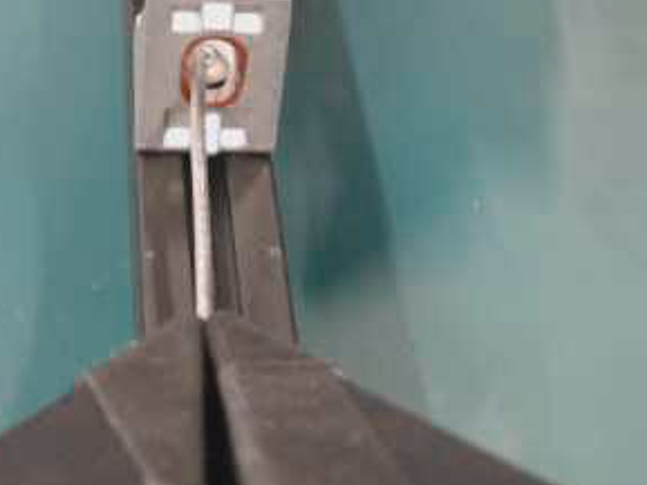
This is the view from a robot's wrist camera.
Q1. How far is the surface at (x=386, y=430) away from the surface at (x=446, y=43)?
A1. 20 cm

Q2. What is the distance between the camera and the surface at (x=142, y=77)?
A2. 20 cm

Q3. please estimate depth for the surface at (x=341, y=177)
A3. 26 cm

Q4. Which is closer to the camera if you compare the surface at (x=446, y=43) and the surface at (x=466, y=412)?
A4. the surface at (x=466, y=412)

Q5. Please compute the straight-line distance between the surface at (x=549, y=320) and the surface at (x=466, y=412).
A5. 3 cm

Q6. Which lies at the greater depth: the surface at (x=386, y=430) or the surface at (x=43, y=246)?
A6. the surface at (x=43, y=246)

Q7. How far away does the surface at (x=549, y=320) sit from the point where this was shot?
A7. 25 cm

